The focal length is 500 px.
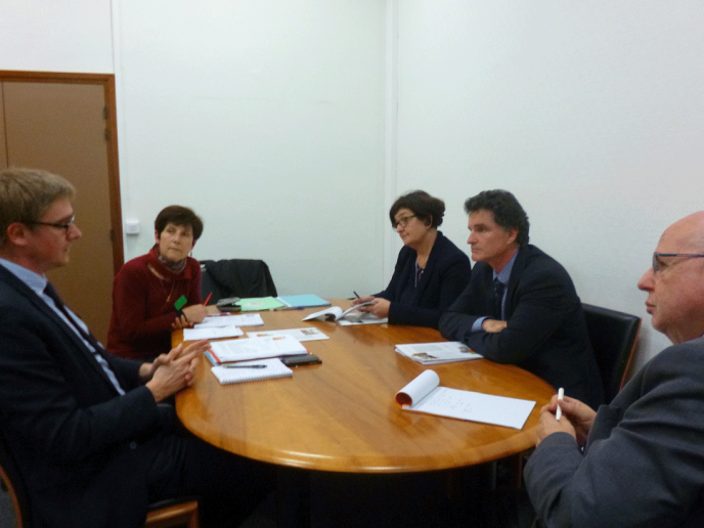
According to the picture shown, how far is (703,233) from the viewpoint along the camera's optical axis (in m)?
0.93

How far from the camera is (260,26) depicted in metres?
4.15

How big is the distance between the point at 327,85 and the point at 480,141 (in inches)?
68.4

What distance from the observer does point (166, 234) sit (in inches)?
96.5

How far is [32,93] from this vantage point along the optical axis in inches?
147

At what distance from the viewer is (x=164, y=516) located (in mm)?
1264

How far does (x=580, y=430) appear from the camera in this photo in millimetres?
1245

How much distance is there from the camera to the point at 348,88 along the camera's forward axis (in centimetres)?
444

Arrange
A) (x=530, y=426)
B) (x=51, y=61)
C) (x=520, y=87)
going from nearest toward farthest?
(x=530, y=426), (x=520, y=87), (x=51, y=61)

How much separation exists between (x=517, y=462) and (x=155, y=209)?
10.8 ft

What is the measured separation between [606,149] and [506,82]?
0.92m

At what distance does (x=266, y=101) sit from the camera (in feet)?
13.9

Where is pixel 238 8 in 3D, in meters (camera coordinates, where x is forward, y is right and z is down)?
(4.09, -0.91, -2.05)

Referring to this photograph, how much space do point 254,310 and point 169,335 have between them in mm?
483

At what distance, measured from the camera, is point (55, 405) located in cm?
114

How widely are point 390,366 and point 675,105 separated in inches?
57.0

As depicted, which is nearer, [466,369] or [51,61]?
[466,369]

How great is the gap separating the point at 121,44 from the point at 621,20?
3416 mm

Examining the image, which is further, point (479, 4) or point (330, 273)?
point (330, 273)

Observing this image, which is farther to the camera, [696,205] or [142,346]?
[142,346]

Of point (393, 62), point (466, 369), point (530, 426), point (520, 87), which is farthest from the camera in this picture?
point (393, 62)

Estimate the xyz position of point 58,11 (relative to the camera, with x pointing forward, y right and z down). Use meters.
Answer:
(3.74, -2.16, -1.85)

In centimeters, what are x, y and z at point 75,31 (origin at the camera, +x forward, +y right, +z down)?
(378, -206, -173)
